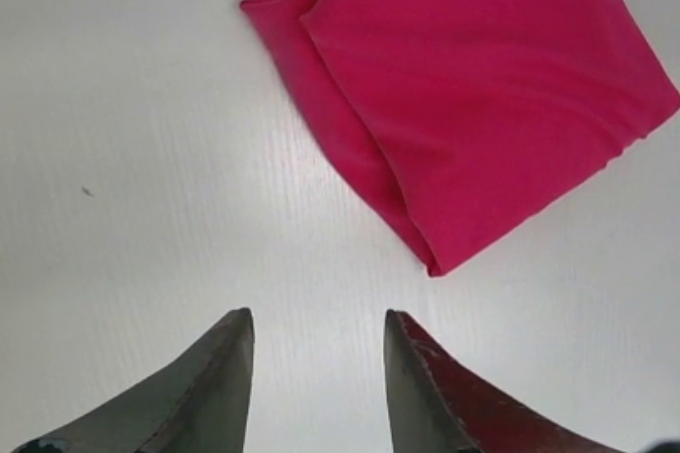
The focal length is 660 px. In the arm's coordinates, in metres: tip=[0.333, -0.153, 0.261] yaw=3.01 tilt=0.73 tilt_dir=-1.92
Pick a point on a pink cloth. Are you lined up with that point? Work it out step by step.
Pink cloth: pixel (470, 70)
Where the gripper would land if lowered vertically: (244, 203)
Gap right in the picture ~ 0.117 m
Gap up in the picture ~ 0.073 m
Picture right, in the arm's axes = (cos(yaw), sin(yaw)) = (cos(3.01), sin(3.01)) = (-0.991, 0.131)
Picture up, in the arm's axes = (-sin(yaw), cos(yaw)) = (-0.131, -0.991)
Move = gap right * picture right + gap up * picture up = 0.117 * (-0.991, 0.131) + 0.073 * (-0.131, -0.991) = (-0.126, -0.057) m
Target = tip + move = (0.333, -0.153) + (-0.126, -0.057) = (0.207, -0.210) m
Length of the move = sqrt((-0.126)**2 + (-0.057)**2) = 0.138 m
Lined up (within 0.02 m)? 0.138 >= 0.02, so no
